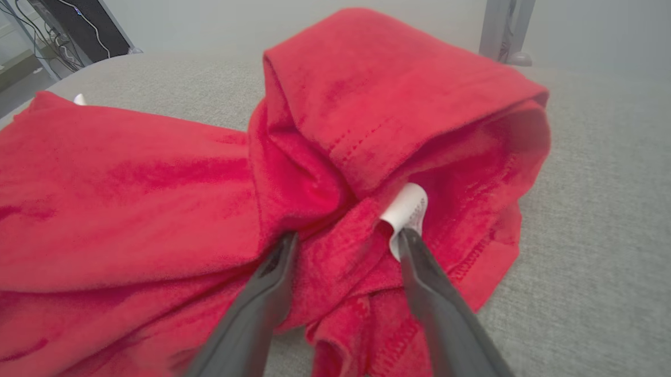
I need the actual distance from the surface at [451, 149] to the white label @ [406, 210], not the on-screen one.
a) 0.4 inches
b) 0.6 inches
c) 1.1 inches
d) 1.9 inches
c
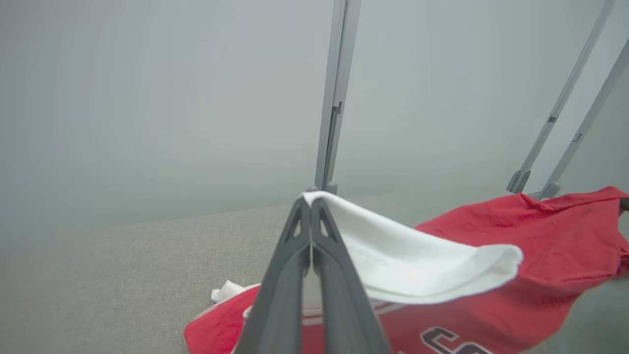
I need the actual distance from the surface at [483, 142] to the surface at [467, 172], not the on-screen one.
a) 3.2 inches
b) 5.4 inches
b
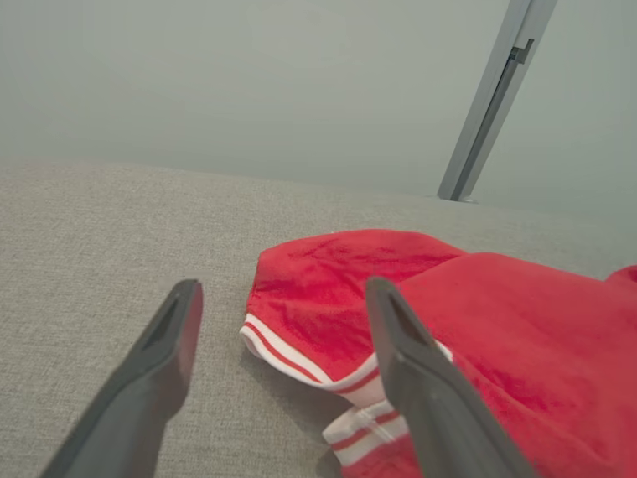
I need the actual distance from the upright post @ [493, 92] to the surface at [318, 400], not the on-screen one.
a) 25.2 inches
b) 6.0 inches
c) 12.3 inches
a
